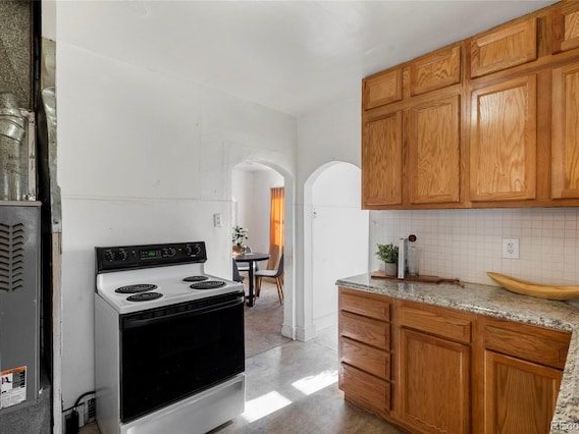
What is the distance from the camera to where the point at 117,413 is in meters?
1.65

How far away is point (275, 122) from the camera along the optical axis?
3295 millimetres

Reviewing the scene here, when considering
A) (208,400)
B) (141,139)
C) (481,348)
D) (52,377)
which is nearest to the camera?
(52,377)

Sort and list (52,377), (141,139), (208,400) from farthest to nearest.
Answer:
(141,139), (208,400), (52,377)

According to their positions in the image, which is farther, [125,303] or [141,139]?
[141,139]

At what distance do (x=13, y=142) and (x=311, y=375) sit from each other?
2.54 m

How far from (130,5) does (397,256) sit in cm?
230

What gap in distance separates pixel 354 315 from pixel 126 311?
143 cm

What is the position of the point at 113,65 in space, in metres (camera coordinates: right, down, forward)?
(-1.24, -1.07, 2.23)

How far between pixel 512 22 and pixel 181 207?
2.48 metres

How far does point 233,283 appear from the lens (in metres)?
2.19

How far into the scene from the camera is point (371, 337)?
2102 millimetres

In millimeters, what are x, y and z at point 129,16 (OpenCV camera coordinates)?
(-895, -1124, 1772)

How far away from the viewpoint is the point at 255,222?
732 cm

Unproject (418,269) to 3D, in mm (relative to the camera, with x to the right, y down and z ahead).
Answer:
(994, 405, 2428)

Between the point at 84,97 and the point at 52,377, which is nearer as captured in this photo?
the point at 52,377

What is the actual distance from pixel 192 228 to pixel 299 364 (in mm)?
1562

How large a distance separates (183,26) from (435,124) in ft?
5.49

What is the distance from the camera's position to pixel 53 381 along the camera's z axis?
1.32 metres

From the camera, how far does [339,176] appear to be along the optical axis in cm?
379

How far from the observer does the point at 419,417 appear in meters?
1.88

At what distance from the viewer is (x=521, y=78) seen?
68.0 inches
